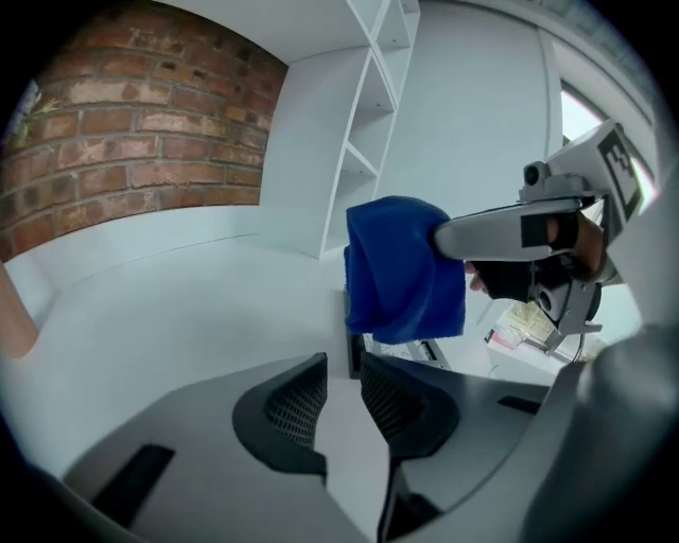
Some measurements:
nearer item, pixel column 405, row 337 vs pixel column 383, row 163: pixel column 405, row 337
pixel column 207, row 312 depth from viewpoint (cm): 15.1
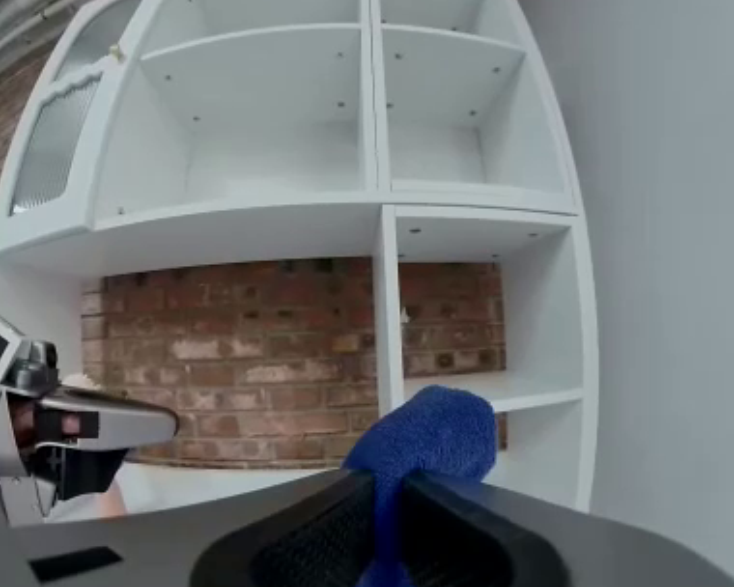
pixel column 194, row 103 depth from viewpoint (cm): 51.2
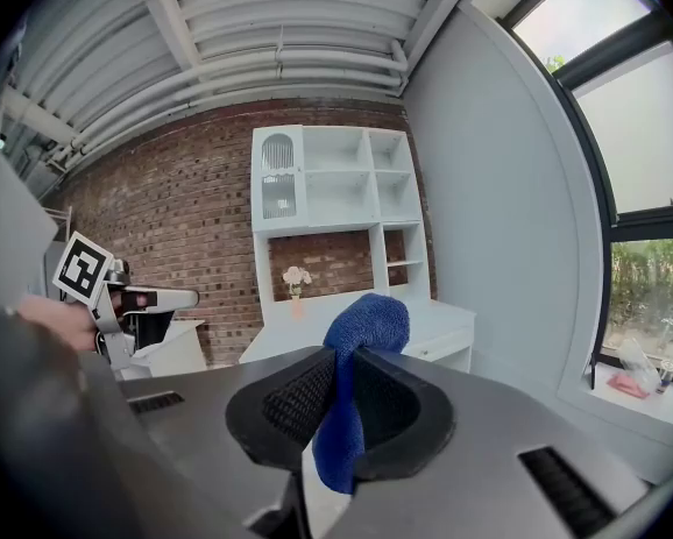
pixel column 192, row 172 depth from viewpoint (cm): 109.2
